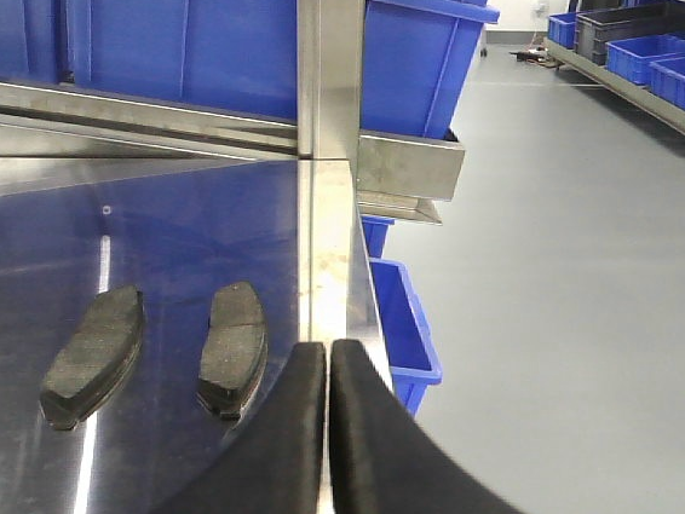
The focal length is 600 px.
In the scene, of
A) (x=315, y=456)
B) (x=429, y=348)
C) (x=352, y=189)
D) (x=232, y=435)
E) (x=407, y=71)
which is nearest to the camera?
(x=315, y=456)

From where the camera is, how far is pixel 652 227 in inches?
93.01

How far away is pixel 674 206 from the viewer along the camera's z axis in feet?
8.294

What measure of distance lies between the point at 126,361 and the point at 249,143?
0.380 metres

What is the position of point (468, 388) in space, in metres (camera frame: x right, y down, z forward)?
(0.326, 0.340, 1.569)

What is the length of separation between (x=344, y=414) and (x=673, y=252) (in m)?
2.412

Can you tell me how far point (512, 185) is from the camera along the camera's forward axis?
106.02 inches

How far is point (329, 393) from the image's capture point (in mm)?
108

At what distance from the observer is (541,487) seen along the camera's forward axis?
1.312 metres

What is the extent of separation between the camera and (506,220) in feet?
7.863

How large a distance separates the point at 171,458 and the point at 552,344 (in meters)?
1.598

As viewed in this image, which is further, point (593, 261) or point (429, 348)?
point (593, 261)

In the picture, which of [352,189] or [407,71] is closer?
[352,189]

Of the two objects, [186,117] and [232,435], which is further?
[186,117]

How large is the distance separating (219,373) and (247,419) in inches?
1.14

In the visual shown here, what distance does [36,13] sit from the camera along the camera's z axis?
2.200 ft

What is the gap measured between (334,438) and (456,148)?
0.657 metres

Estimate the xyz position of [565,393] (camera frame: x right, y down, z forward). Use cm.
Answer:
(56.7, 34.7, 156.0)

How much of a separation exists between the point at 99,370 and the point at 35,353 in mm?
54

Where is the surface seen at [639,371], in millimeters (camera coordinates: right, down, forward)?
(787, 304, 1632)

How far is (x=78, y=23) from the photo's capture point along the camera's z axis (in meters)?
0.646

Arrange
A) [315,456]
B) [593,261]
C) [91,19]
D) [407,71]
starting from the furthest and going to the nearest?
[593,261]
[407,71]
[91,19]
[315,456]

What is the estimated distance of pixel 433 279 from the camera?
2004 millimetres
